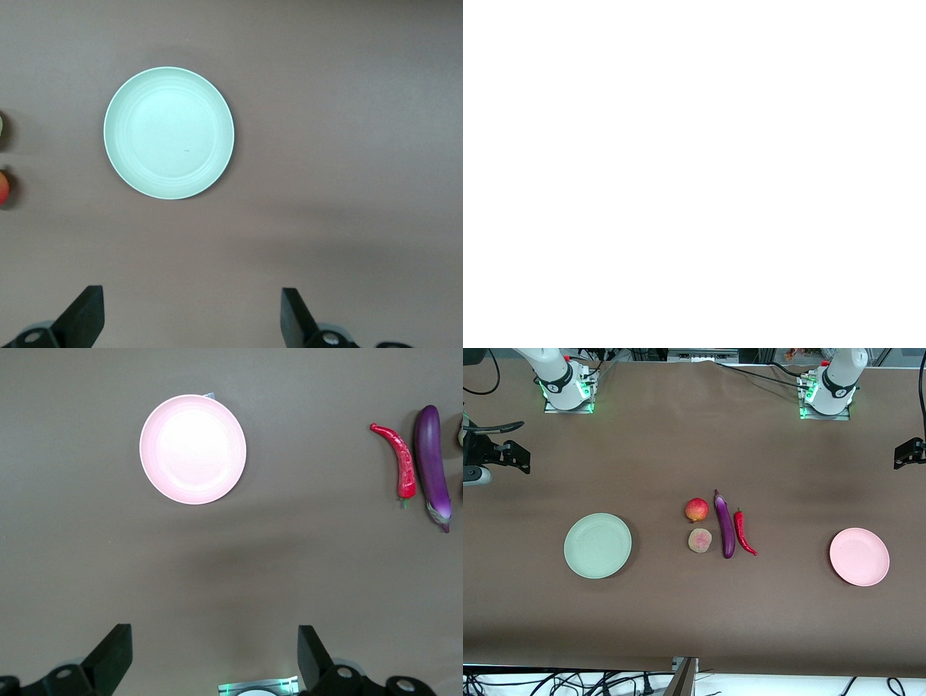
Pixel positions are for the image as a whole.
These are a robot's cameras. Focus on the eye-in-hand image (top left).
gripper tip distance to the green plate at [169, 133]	0.415 m.
